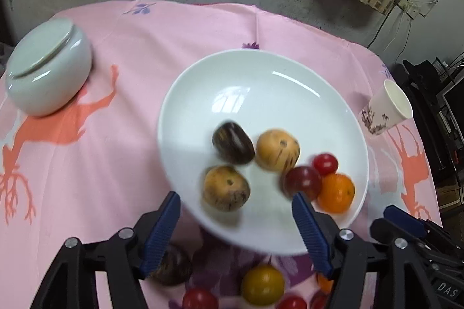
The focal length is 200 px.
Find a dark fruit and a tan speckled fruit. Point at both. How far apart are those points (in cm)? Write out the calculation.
Dark fruit: pixel (233, 143), depth ≈ 17.1 cm
Tan speckled fruit: pixel (277, 150), depth ≈ 19.1 cm
Offset in the image plane ≈ 4.3 cm
Depth offset = 19.1 − 17.1 = 2.0 cm
Distance = √(offset in the image plane² + depth offset²) = √(4.3² + 2.0²) = 4.7 cm
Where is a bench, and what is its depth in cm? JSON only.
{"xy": [104, 163], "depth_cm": 17.6}
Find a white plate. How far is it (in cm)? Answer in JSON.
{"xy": [203, 90], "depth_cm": 23.1}
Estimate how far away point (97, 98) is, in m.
0.206
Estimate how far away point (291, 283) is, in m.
0.167
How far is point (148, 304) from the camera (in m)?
0.126
